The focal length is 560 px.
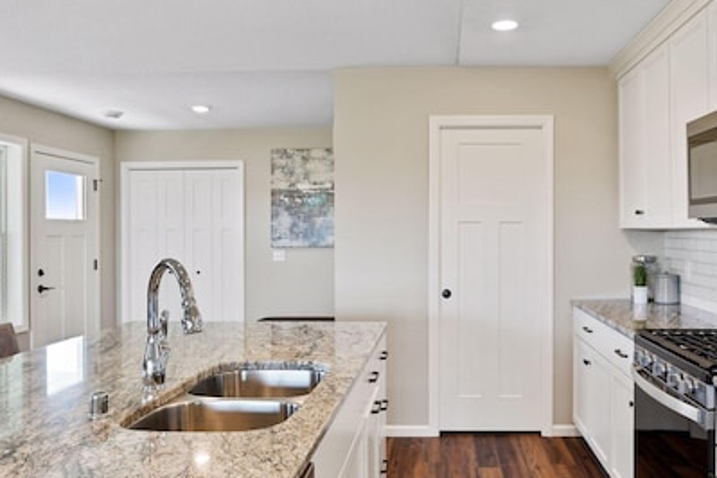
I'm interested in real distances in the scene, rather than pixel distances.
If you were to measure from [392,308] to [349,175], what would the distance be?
2.98 feet

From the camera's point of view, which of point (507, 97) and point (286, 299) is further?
point (286, 299)

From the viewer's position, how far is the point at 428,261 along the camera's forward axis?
142 inches

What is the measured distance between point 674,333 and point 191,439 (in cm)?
183

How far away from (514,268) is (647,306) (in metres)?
0.85

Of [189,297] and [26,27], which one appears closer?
[189,297]

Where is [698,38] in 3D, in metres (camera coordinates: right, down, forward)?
(1.48, -0.88, 2.29)

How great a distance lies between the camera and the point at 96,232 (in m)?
6.03

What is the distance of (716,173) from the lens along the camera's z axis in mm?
2042

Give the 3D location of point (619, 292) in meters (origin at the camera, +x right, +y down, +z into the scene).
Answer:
(1.67, 0.34, 3.41)

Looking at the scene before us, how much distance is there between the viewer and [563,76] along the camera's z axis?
11.5 feet

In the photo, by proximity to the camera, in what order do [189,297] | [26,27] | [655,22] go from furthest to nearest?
1. [26,27]
2. [655,22]
3. [189,297]

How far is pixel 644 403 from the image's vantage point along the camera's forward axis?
79.7 inches

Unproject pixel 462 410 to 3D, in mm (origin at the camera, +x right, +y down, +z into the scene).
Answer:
(685, 1115, 3598)

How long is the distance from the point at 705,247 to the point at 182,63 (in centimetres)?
336

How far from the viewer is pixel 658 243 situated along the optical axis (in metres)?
3.38

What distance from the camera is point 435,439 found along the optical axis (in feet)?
11.6

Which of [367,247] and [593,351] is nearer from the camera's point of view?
[593,351]

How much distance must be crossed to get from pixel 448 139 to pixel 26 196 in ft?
12.0

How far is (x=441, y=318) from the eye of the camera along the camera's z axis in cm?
362

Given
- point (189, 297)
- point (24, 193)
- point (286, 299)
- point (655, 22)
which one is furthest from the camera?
point (286, 299)

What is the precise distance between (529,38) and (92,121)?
14.9ft

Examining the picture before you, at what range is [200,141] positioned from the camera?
6.23 meters
